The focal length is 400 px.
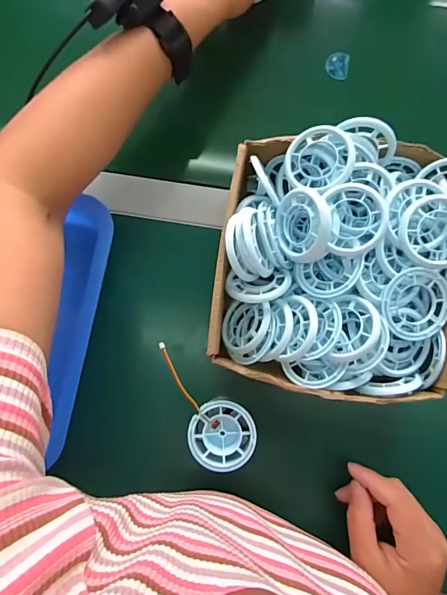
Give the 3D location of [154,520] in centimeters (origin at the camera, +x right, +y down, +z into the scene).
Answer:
(-4.5, 14.5, 25.9)

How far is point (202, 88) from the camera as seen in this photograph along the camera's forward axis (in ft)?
1.561

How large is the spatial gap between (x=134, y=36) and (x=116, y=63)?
0.099 feet

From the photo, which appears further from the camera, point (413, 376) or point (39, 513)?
point (413, 376)

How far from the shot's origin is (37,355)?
249 mm

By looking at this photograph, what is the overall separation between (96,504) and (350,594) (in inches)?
7.12

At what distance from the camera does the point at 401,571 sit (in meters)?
0.295

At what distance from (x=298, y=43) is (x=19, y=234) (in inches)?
16.40

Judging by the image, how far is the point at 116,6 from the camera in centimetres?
30.3

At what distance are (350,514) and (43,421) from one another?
0.249 m

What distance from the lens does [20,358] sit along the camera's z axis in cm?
23.6

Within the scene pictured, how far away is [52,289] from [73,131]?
116 mm

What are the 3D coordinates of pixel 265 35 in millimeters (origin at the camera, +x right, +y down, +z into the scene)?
(49, -311, 471)

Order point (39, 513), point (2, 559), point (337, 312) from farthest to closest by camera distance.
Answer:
1. point (337, 312)
2. point (39, 513)
3. point (2, 559)

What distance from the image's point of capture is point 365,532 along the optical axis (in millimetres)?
315

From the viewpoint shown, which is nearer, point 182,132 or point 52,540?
point 52,540

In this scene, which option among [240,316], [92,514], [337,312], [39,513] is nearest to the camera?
[39,513]

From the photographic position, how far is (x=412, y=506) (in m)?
0.307

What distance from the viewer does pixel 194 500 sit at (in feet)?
0.995

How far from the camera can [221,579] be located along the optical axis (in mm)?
211

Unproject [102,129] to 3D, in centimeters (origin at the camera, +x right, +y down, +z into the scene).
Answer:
(-9.4, -13.0, 30.7)

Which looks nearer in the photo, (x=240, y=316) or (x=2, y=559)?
(x=2, y=559)

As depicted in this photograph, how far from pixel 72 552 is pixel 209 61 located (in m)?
0.491
